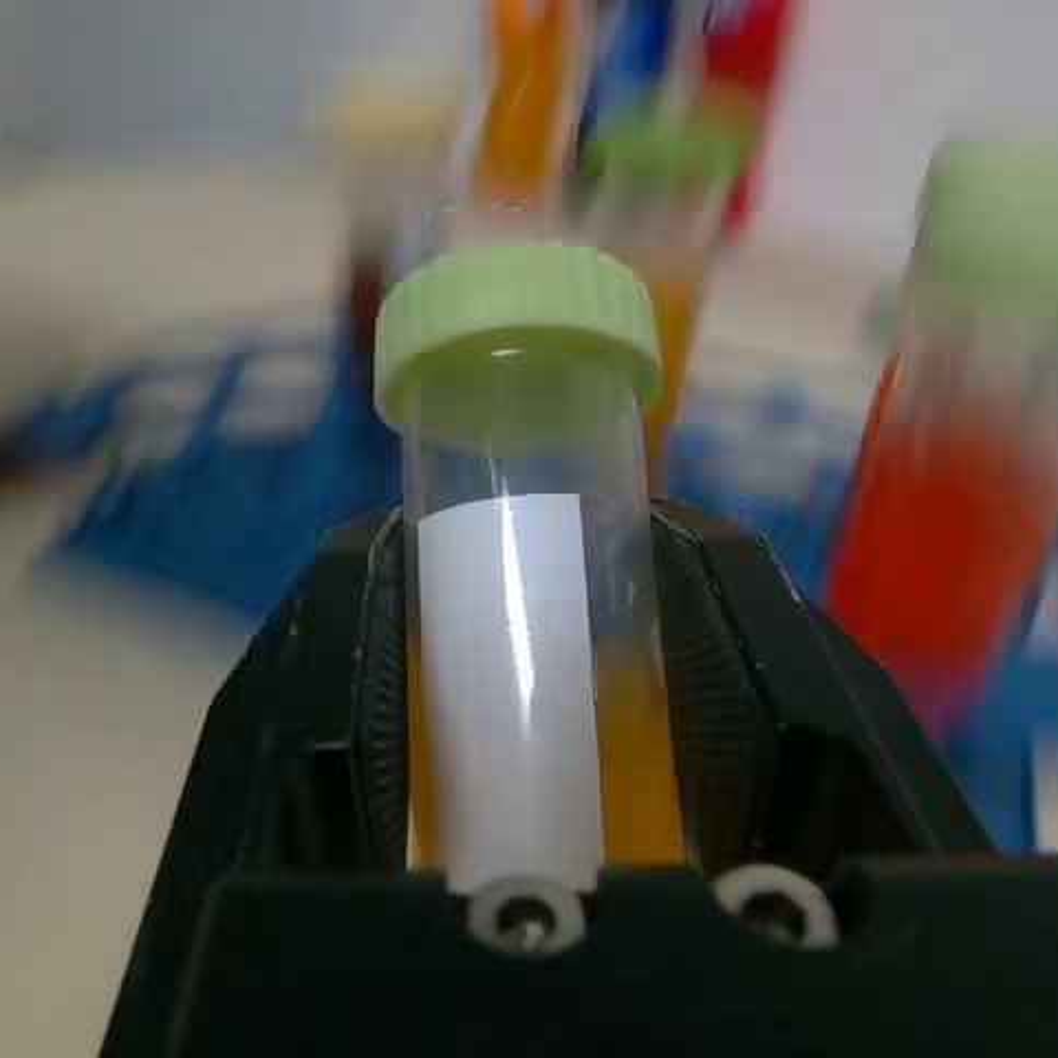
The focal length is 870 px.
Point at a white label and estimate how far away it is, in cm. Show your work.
Pixel: (508, 649)
Edges: (427, 699), (594, 691)
Apparent size = √((594 - 427)² + (699 - 691)²) = 167 px
Physical size ≈ 1.6 cm
Distance from the camera = focal length · physical size / apparent size = 870 · 1.6 / 167 = 8.3 cm
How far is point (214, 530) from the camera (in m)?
0.22
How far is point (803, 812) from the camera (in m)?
0.07
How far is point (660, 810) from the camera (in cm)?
8.8
